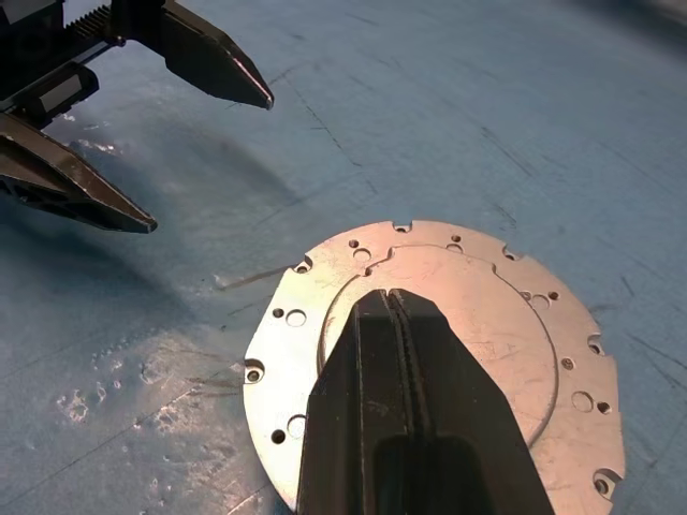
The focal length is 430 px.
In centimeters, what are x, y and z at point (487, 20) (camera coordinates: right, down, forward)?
(12.6, -20.1, 35.2)

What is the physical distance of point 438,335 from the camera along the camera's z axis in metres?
0.075

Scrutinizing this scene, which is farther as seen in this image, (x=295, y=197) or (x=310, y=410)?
(x=295, y=197)

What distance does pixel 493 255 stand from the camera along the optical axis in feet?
0.419

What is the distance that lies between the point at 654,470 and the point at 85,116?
28.4cm

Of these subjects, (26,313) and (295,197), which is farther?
(295,197)

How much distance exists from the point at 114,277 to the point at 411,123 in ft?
0.575

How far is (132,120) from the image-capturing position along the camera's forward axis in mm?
218

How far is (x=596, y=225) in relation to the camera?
207 mm

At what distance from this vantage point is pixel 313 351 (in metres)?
0.109

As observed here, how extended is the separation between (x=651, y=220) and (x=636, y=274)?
0.145 ft

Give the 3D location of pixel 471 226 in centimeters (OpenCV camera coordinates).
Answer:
(6.2, -1.6, 19.7)

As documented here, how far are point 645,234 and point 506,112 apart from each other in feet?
0.358

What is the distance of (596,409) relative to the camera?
0.105 metres

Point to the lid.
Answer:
(451, 321)

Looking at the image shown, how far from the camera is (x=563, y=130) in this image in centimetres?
25.9

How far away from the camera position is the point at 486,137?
244 millimetres

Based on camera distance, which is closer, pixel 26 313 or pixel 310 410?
pixel 310 410
